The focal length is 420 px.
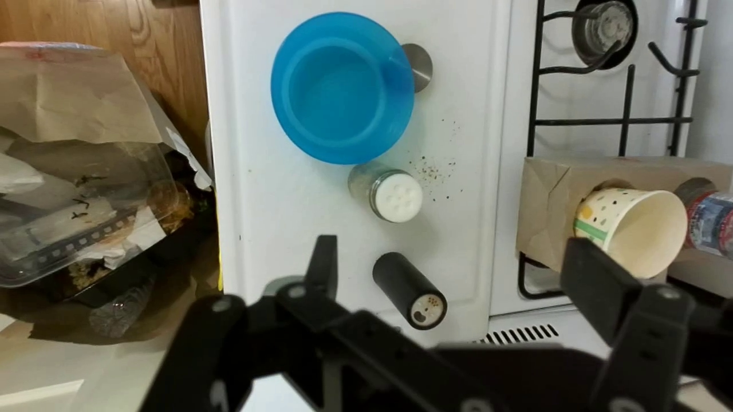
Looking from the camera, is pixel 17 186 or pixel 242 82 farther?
pixel 17 186

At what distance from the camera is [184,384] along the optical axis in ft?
0.269

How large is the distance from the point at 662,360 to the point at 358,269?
0.352m

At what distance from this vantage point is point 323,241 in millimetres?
146

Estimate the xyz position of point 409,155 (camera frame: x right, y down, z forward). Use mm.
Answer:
(39, -51, 416)

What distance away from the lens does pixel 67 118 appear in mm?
445

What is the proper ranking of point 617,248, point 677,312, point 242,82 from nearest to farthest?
1. point 677,312
2. point 242,82
3. point 617,248

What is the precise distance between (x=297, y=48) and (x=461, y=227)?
0.798 feet

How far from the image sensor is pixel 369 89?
1.271 feet

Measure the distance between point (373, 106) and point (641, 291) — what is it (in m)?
0.307

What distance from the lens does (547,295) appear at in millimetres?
528

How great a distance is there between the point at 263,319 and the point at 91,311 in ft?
1.656

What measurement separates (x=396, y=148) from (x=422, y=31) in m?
0.111

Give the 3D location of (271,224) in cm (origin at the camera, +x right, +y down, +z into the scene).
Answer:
(-9.2, 1.6, 39.3)

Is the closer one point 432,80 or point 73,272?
point 432,80

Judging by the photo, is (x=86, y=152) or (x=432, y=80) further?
(x=86, y=152)

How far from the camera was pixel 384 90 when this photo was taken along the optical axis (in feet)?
1.271

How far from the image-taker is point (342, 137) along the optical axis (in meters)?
0.389

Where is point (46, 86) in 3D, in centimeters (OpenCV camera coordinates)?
(-37.3, -14.0, 48.4)

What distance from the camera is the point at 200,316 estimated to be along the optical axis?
0.102m

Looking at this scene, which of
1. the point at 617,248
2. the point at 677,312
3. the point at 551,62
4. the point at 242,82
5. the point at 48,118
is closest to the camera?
the point at 677,312

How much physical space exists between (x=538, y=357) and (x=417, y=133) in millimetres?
337

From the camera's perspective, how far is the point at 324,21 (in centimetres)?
33.1
